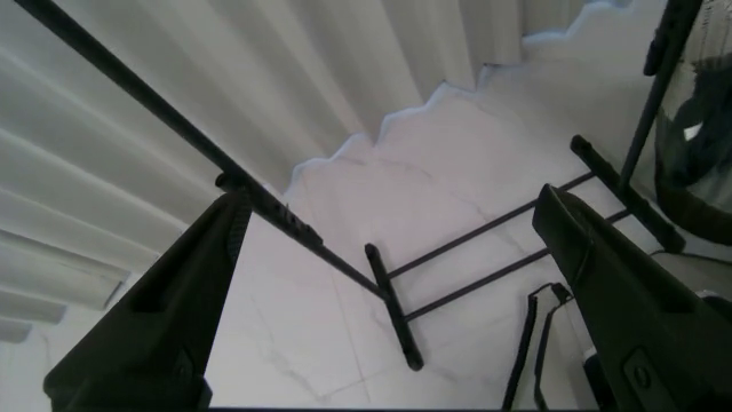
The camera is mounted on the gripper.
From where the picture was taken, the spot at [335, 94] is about 1.3 meters away.
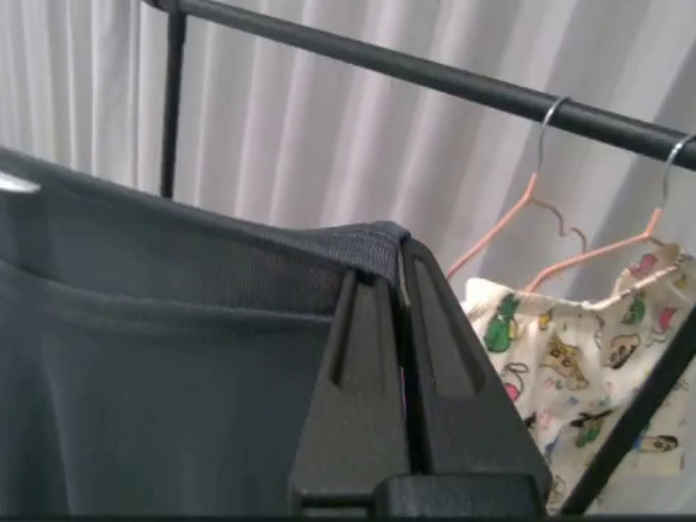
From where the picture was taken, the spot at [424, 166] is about 1.2 meters away.
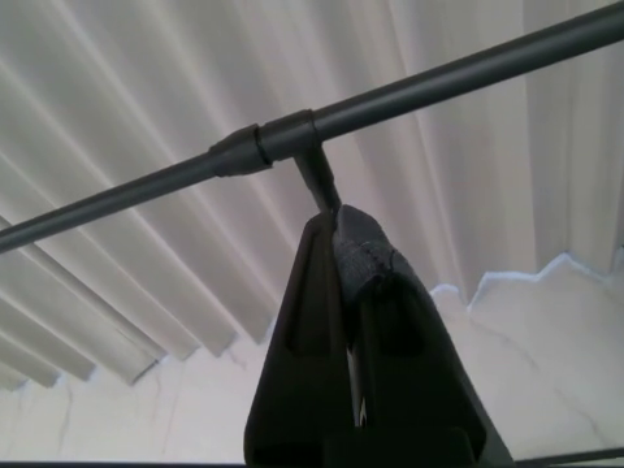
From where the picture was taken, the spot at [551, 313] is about 1.3 meters away.
